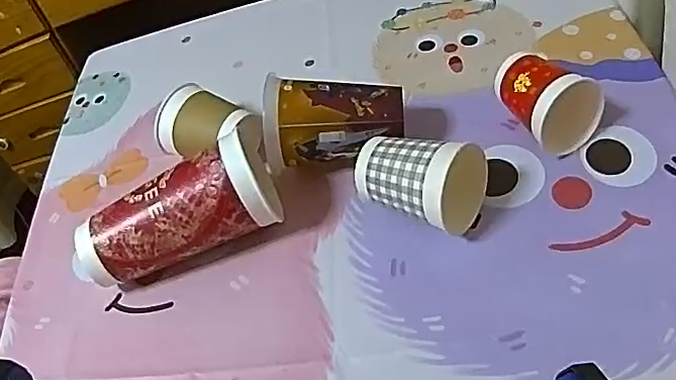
- Which direction on screen, down or up, brings the small red cup near (550, 101) to the tall red patterned cup near (178, 219)?
[A] down
[B] up
- [A]
- Which vertical direction in the frame gets the dark printed cup near (334, 118) over to the grey checked cup near (418, 179)?
[A] up
[B] down
- [B]
- For the grey checked cup near (418, 179) to end up at the tall red patterned cup near (178, 219), does it shift right or left?
[A] right
[B] left
- [B]
- To put the tall red patterned cup near (178, 219) where the dark printed cup near (334, 118) is, should it go right or left in the photo?
[A] left
[B] right
- [B]
- Ignoring horizontal offset, is the plain brown cup near (196, 118) down or up from the tall red patterned cup near (178, 219) in the frame?
[A] down
[B] up
- [B]
- Taking the tall red patterned cup near (178, 219) as reference, does the small red cup near (550, 101) lie to the right or left of it in the picture?
[A] left
[B] right
- [B]
- Would the grey checked cup near (418, 179) be too wide to fit between fingers spread 11 centimetres apart?
[A] Yes
[B] No
- [B]
- in this photo, which way does the plain brown cup near (196, 118) have to slide to end up at the grey checked cup near (418, 179): right or left?
[A] right
[B] left
- [A]
